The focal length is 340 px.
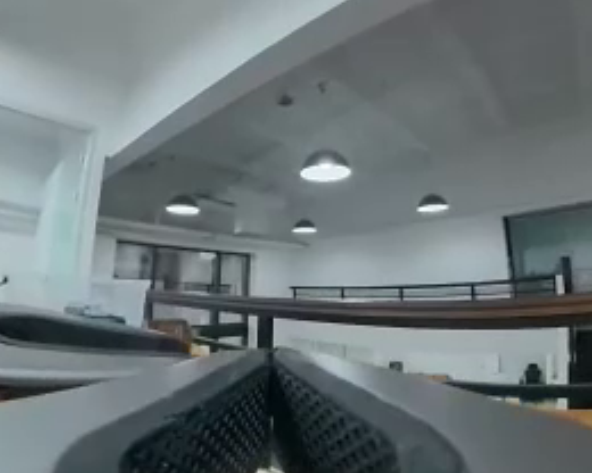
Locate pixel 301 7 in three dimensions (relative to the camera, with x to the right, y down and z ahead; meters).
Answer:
(0.048, -1.203, 1.568)

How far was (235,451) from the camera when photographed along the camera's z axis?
92 mm

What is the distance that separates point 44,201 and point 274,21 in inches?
131.81

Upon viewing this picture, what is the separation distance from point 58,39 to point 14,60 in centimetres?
50.7

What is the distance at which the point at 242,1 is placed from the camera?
191.2 centimetres

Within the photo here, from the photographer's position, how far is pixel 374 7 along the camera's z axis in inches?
55.54

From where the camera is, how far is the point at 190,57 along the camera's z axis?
7.574 ft

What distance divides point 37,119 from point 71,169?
66.5 cm

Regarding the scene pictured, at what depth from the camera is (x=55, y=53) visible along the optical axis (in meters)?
2.736

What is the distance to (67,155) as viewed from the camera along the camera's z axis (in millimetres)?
3325

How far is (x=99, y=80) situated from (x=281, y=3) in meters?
2.548

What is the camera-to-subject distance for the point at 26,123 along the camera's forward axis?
285.9cm

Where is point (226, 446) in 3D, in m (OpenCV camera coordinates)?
(-0.018, 0.058, 0.088)

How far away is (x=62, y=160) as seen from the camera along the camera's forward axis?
335.7cm

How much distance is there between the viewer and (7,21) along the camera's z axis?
2317mm

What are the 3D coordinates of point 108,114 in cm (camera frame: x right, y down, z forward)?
(-206.0, -128.2, 326.7)
